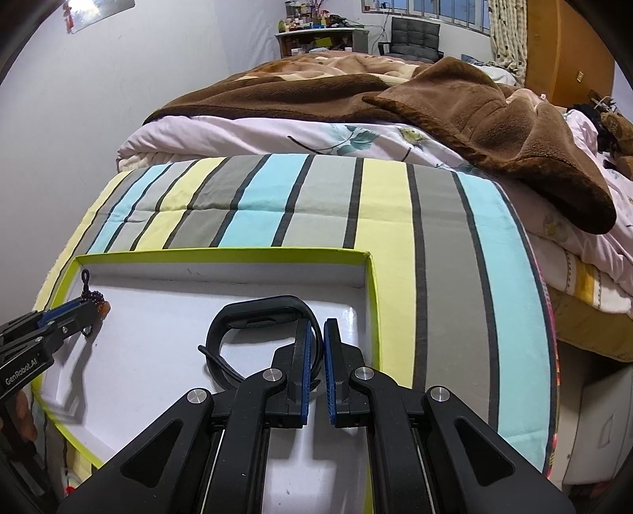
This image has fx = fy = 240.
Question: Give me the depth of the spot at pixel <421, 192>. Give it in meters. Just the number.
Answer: 0.198

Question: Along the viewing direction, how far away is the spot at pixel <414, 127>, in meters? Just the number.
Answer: 0.343

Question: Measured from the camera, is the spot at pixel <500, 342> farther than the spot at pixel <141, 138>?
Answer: No

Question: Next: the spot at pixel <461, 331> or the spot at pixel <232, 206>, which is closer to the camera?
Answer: spot at pixel <461, 331>

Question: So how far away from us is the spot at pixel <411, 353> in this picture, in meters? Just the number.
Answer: 0.124

